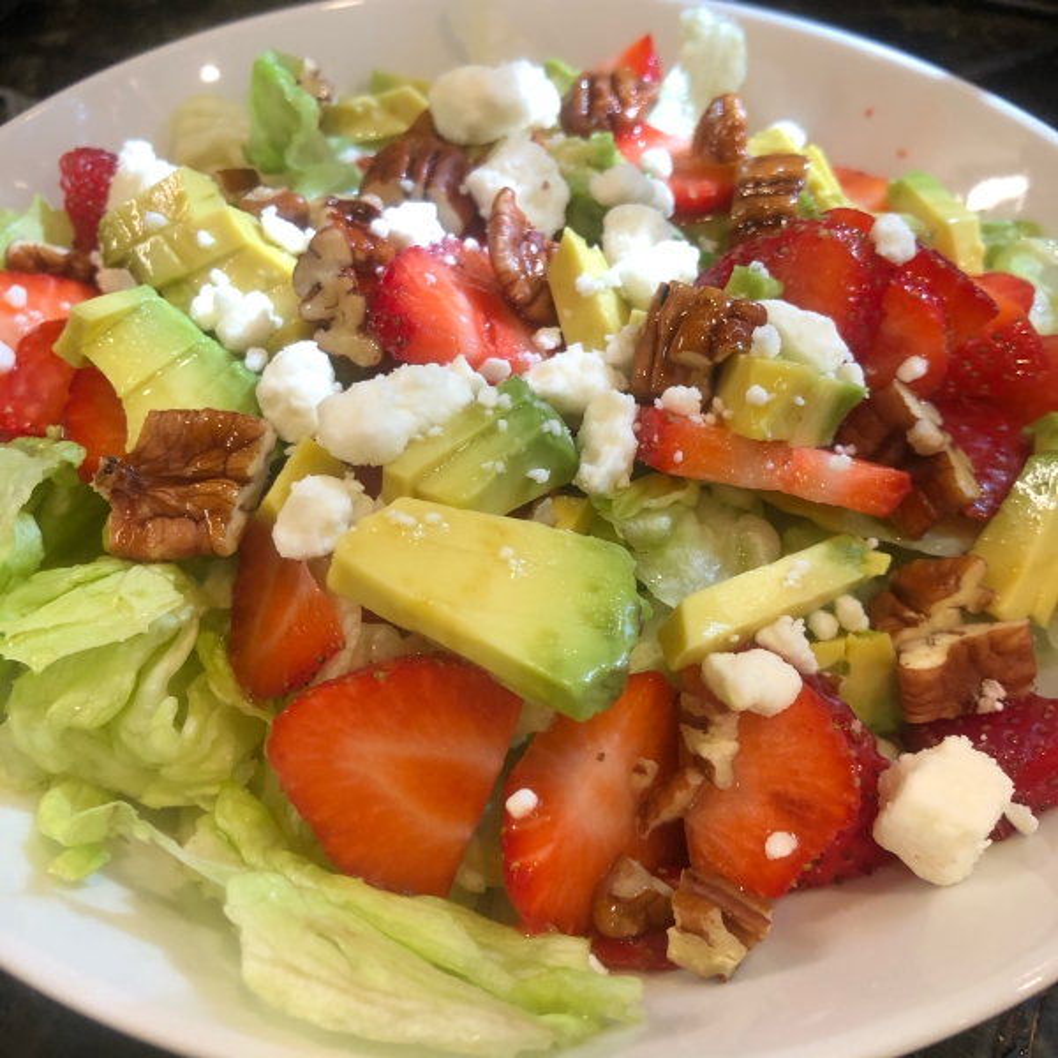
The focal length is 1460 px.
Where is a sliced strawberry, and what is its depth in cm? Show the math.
Pixel: (766, 464)
Edges: (639, 436), (903, 496)
Size in the image = √((903 - 639)² + (496 - 436)²) = 271 px
Real size ≈ 3.8 cm
Depth = focal length × real size / size in the image = 1460 × 3.8 / 271 = 20.5 cm
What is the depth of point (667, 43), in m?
0.295
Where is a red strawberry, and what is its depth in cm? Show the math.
Pixel: (395, 766)
Edges: (323, 847), (484, 672)
Size in the image = √((484 - 323)² + (847 - 672)²) = 238 px
Real size ≈ 3.1 cm
Depth = focal length × real size / size in the image = 1460 × 3.1 / 238 = 19.0 cm
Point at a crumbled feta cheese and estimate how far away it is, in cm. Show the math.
Pixel: (390, 411)
Edges: (320, 441), (464, 381)
Size in the image = √((464 - 320)² + (441 - 381)²) = 156 px
Real size ≈ 2.1 cm
Depth = focal length × real size / size in the image = 1460 × 2.1 / 156 = 19.7 cm
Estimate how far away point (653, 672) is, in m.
0.197
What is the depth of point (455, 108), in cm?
25.0
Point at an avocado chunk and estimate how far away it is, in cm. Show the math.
Pixel: (501, 596)
Edges: (346, 536), (632, 646)
Size in the image = √((632 - 346)² + (646 - 536)²) = 306 px
Real size ≈ 3.9 cm
Depth = focal length × real size / size in the image = 1460 × 3.9 / 306 = 18.6 cm
